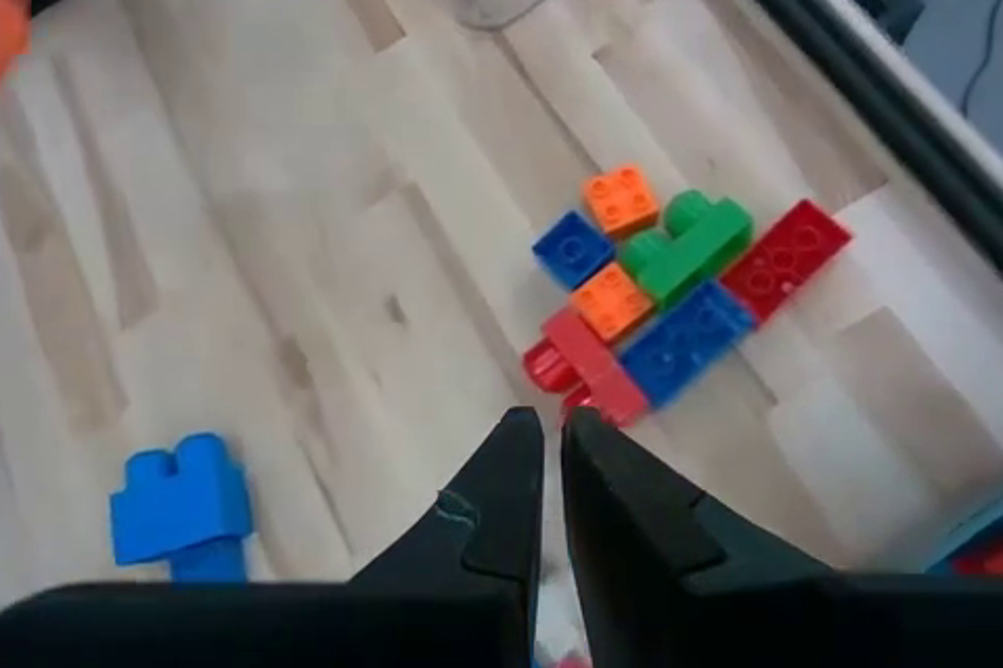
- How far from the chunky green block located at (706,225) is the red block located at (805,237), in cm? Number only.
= 5.0
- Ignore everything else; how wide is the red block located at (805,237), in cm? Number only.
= 2.9
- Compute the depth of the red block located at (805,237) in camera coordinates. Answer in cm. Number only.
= 34.1
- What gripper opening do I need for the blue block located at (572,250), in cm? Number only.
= 3.5
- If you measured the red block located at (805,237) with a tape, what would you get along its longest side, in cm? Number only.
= 6.2
